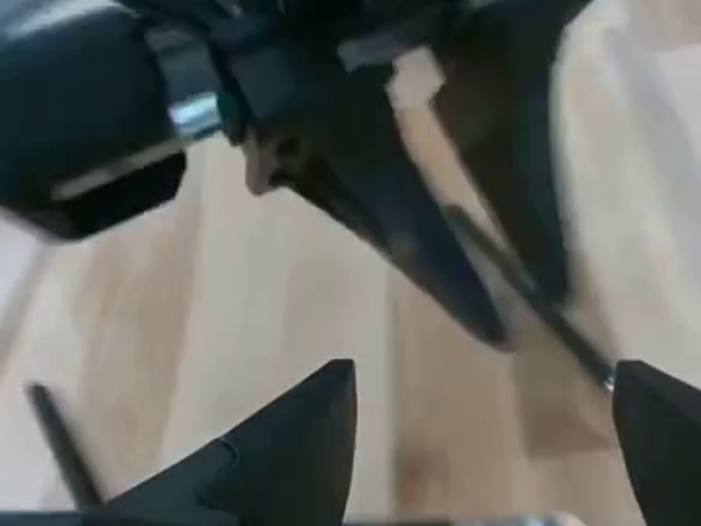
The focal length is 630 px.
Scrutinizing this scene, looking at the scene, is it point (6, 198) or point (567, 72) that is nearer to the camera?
point (6, 198)

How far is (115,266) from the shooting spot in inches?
11.84

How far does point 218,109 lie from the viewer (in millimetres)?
146

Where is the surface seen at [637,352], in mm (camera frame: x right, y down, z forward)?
(90, 28, 188)

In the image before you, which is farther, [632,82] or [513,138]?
[632,82]

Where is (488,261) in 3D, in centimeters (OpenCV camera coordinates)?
(5.2, -0.1, 23.0)

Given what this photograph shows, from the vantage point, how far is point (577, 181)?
0.783 ft

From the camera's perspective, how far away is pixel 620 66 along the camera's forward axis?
0.883 feet

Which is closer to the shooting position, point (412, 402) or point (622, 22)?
point (412, 402)

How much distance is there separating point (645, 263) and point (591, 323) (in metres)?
0.03

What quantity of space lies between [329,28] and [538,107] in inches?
2.19

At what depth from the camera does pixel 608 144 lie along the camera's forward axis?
0.24m

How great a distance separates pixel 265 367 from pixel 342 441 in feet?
0.48

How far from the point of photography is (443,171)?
267 millimetres

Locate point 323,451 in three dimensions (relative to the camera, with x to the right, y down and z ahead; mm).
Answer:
(-3, 25, 84)

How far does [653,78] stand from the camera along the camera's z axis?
25.8 cm

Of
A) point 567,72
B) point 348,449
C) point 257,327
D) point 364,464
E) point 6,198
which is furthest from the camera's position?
point 567,72

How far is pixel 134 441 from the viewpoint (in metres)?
0.24

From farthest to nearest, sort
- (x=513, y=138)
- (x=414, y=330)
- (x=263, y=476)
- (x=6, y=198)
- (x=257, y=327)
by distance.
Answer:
(x=257, y=327) > (x=414, y=330) > (x=513, y=138) > (x=6, y=198) > (x=263, y=476)

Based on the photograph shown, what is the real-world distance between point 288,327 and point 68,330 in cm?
10.5

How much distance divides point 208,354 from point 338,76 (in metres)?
0.14

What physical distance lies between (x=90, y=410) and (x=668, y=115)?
0.838 feet

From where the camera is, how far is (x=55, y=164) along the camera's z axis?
131 millimetres
